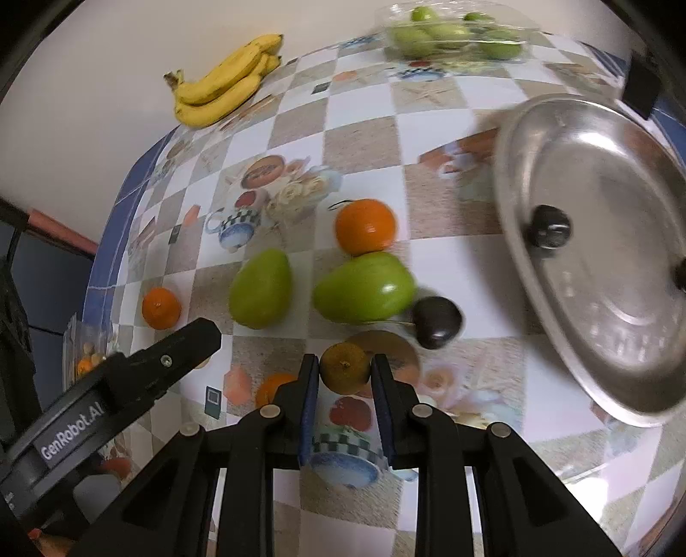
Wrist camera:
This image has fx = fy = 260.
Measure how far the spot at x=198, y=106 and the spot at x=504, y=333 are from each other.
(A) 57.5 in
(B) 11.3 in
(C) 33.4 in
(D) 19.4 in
D

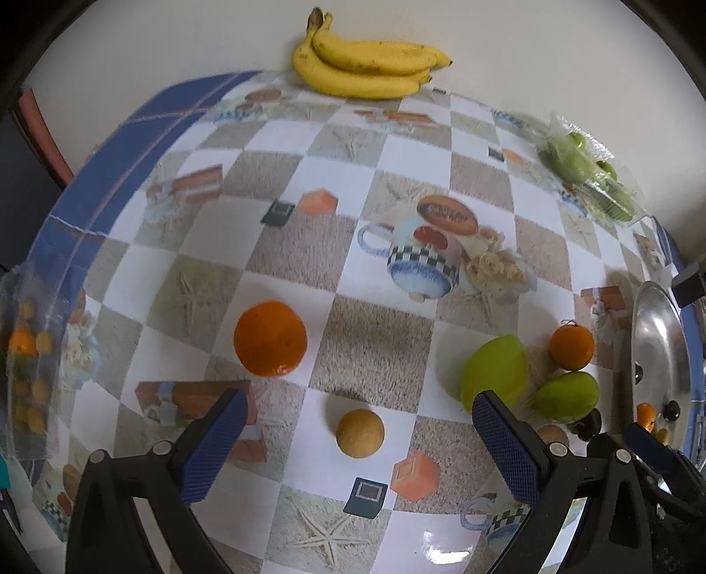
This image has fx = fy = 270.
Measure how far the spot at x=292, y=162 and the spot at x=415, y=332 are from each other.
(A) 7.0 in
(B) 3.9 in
A

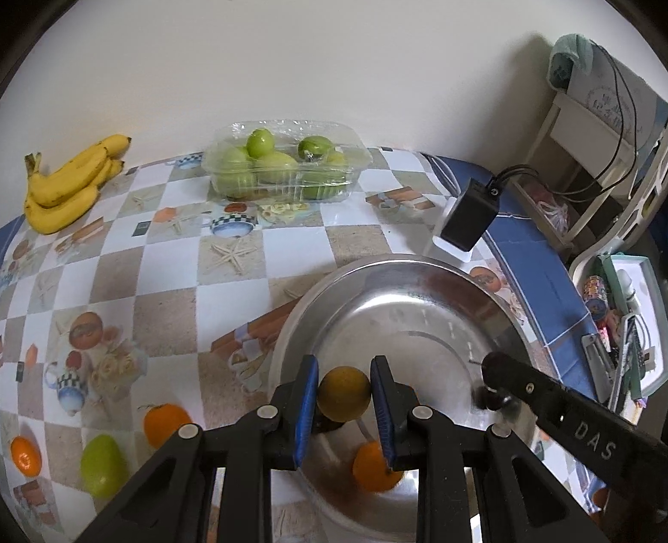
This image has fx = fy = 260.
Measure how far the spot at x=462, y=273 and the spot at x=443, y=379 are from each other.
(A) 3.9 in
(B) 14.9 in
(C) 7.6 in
A

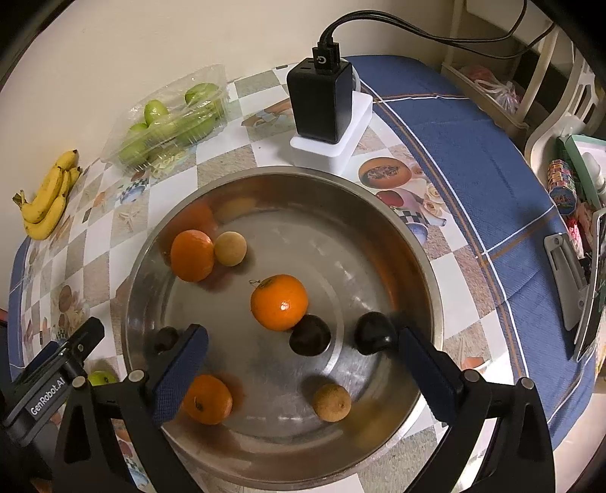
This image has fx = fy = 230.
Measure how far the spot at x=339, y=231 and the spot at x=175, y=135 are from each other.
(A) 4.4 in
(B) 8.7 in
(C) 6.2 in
B

